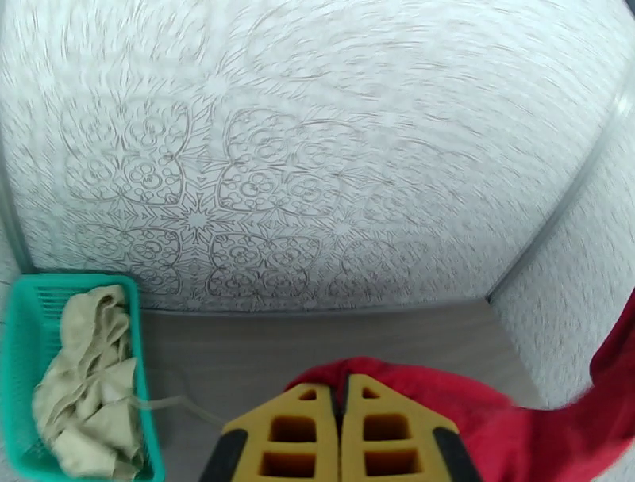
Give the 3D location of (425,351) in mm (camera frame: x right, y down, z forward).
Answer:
(236, 271, 735)

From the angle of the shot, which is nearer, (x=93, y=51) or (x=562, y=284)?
(x=93, y=51)

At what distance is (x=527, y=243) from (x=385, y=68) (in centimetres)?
68.2

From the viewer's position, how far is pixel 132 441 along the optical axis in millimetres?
309

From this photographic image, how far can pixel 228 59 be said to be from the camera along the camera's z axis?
1.074 ft

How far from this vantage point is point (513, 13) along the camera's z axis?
13.86 inches

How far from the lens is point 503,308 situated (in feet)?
2.88

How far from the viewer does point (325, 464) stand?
5.1cm

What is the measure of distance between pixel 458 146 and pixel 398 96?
0.508 feet

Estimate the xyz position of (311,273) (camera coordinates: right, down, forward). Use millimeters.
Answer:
(-28, 67, 617)

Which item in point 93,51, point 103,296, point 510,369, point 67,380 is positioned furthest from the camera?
point 510,369

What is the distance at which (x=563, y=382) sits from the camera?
65.8cm

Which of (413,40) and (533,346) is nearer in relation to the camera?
(413,40)

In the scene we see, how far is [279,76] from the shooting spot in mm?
361

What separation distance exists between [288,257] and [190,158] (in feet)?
0.80

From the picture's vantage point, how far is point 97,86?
0.934 ft

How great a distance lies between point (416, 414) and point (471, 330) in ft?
2.93

